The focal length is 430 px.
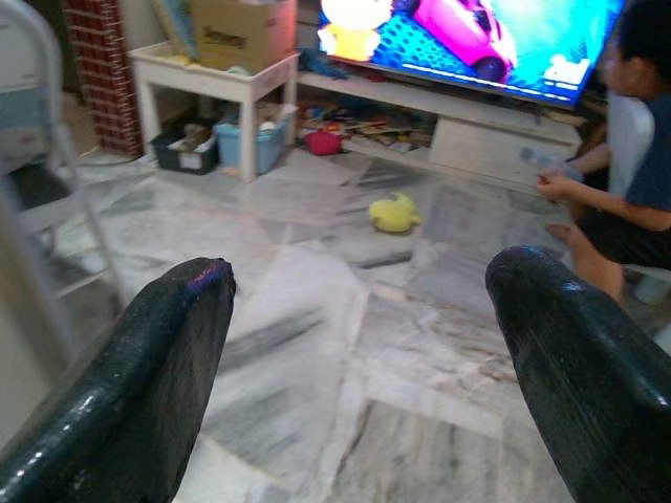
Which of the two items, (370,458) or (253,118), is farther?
(253,118)

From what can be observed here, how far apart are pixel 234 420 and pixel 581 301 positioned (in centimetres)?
94.2

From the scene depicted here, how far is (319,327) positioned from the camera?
1.13 meters

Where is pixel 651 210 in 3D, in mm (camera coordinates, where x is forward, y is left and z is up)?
(939, -701, 81)

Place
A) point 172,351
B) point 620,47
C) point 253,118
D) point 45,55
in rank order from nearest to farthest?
1. point 172,351
2. point 45,55
3. point 620,47
4. point 253,118

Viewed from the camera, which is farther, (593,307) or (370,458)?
(370,458)

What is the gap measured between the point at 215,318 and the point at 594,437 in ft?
0.24

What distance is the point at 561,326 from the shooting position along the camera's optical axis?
7.3 cm

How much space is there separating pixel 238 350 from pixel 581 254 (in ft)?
2.83

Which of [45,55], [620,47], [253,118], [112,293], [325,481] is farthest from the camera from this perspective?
[253,118]

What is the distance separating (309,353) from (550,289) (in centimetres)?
101.9

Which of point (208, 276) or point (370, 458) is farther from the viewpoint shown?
point (370, 458)

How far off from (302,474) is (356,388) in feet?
0.75

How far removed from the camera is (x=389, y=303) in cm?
123.1

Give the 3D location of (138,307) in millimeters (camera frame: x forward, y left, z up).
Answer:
(70, 33, -10)

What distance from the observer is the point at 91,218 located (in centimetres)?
88.1

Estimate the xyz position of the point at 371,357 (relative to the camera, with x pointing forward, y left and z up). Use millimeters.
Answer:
(1071, -89, -281)

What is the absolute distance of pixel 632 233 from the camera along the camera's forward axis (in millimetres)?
986

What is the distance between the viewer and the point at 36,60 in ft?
2.25

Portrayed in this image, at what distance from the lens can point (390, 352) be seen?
1.09 metres

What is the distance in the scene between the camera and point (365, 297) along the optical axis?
48.73 inches

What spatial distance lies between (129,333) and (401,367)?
1.05 m

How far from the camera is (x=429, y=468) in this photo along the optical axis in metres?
0.87
